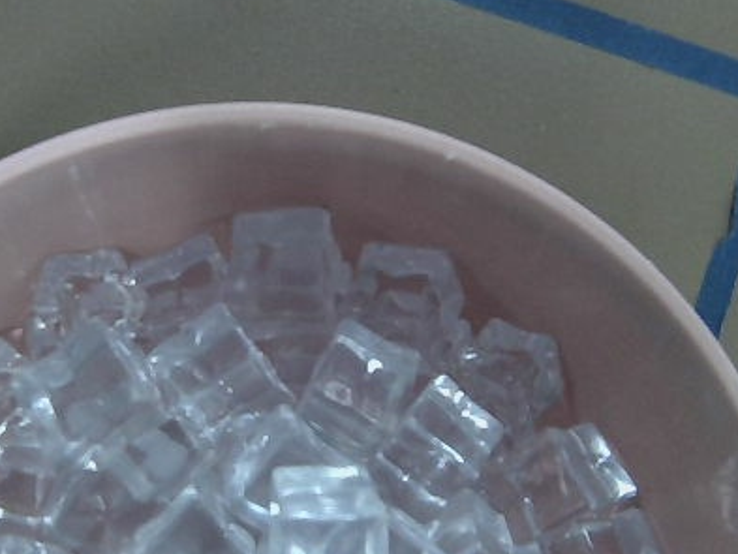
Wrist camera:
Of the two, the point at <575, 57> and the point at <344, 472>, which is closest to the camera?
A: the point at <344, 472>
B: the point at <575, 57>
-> A: the point at <344, 472>
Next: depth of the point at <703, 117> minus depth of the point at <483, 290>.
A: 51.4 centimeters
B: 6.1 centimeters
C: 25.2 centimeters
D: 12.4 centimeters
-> B: 6.1 centimeters
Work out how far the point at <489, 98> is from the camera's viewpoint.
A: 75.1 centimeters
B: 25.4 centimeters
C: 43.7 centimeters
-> B: 25.4 centimeters
